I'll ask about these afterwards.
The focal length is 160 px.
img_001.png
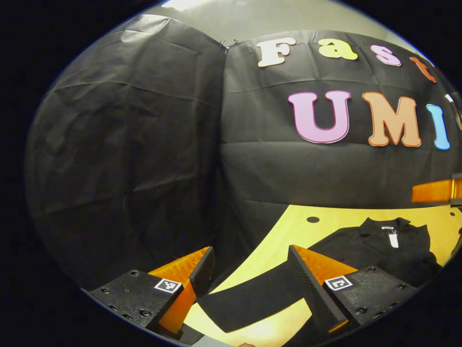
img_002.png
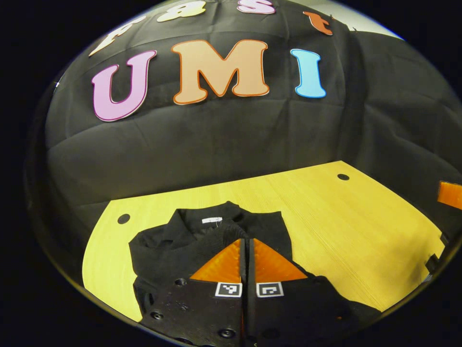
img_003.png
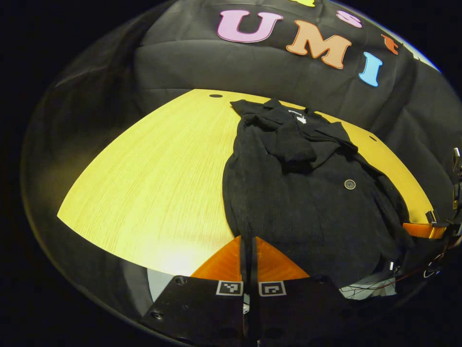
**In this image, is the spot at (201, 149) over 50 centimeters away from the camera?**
nope

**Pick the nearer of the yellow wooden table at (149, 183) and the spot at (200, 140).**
the yellow wooden table at (149, 183)

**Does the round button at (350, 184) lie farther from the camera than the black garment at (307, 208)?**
yep

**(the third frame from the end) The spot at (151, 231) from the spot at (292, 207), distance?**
around 59.8 centimeters

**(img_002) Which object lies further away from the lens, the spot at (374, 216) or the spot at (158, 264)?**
the spot at (374, 216)

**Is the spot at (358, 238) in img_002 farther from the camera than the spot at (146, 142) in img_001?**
nope

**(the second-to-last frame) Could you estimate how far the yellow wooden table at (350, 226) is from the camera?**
around 27.8 centimeters

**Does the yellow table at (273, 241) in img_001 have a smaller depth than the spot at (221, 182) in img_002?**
yep

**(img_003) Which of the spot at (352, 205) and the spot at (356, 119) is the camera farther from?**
the spot at (356, 119)

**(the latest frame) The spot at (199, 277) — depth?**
around 7.5 centimeters

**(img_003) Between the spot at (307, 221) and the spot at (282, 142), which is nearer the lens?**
the spot at (307, 221)

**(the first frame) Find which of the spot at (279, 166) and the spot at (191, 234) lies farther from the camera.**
the spot at (279, 166)

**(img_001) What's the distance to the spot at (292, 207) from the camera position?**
around 64.8 centimeters

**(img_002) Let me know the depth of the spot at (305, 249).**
around 25.7 centimeters

